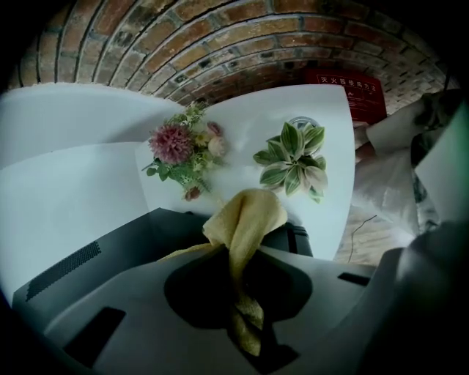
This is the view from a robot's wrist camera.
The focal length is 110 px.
1. please estimate depth for pixel (328,139)
I need it in metres. Digits only.
0.138
2. The small round pot near (299,122) vs the yellow cloth near (245,219), which is nearer the lens?
yellow cloth
3. Depth reading at the variegated green-and-cream plant near (291,160)? I need it in metres. Digits only.
0.113
